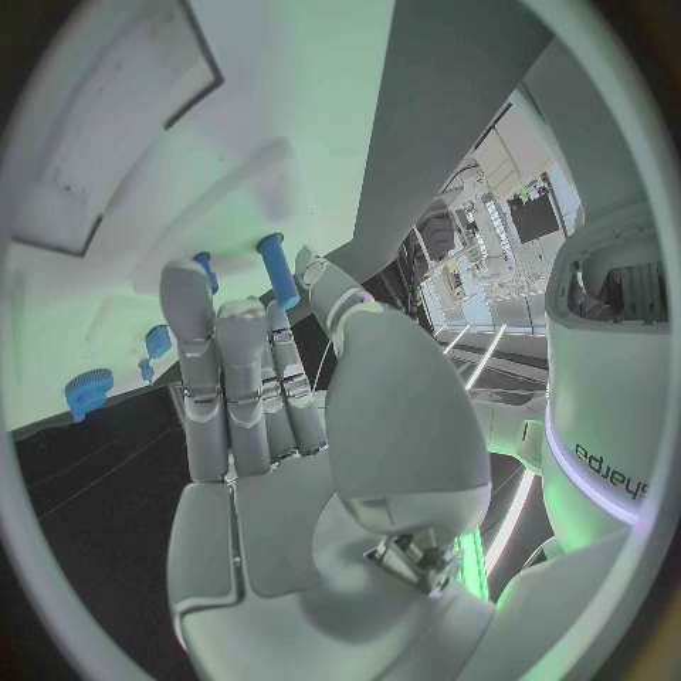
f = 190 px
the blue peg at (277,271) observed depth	5 inches
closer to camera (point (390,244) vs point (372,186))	point (372,186)
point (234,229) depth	4 inches
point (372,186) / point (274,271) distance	4 inches
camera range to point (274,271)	5 inches
